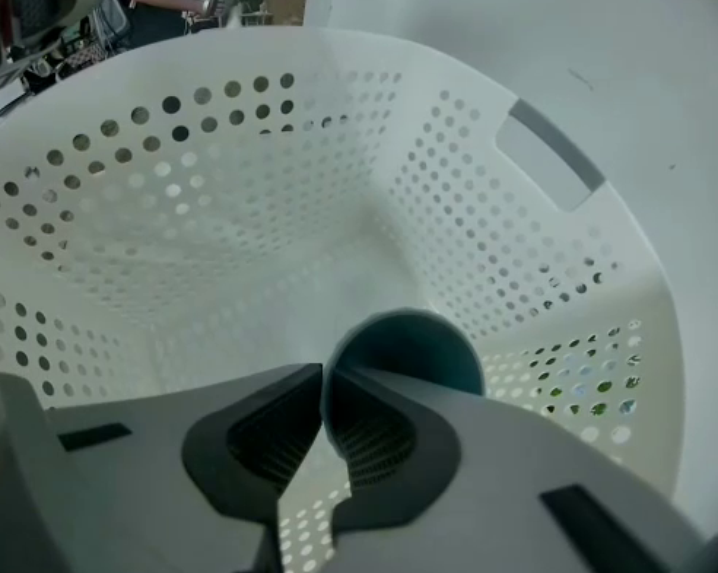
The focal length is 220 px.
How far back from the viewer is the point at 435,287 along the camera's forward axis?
25.5 centimetres

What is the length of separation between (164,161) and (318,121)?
102 mm

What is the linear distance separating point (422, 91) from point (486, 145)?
71 mm

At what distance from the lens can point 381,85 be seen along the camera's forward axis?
124mm

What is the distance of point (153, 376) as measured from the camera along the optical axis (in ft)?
0.52

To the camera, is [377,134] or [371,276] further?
[371,276]

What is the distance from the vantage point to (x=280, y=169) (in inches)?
5.38

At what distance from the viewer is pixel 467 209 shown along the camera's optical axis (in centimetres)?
17.9

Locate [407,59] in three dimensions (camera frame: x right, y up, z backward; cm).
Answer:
(4.4, 17.0, -11.5)

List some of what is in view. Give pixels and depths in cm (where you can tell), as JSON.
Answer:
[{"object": "slot handle", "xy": [553, 147]}, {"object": "basket", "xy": [231, 178], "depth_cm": 11.6}, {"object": "cup", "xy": [412, 350], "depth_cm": 13.8}]

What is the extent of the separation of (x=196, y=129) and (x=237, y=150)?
0.095ft

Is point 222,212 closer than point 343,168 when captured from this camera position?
Yes

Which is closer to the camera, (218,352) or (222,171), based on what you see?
(222,171)

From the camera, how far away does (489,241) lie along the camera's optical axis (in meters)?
0.18

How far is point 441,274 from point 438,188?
0.09 m

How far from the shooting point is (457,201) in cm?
18.3

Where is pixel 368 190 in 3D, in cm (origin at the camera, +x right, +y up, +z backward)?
(1.2, 10.6, -22.9)

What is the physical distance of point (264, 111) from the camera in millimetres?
93
